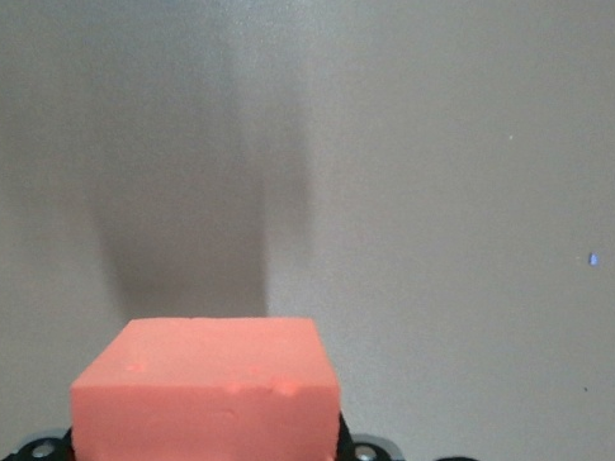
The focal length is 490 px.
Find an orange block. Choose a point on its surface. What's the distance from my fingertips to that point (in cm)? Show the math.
Where the fingertips would meet: at (217, 421), depth: about 16.4 cm
Orange block: at (207, 417), depth: about 11.0 cm
Ahead = object depth - fingertip depth = 11.0 - 16.4 = -5.4 cm
Right of the fingertips: about 0.1 cm
Down from the fingertips: about -2.1 cm
Straight-line distance = sqrt(ahead^2 + right^2 + down^2) = sqrt((-5.4)^2 + 0.1^2 + (-2.1)^2) = 5.8 cm
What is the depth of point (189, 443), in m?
0.11
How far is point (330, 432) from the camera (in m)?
0.11
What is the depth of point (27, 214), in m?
0.22
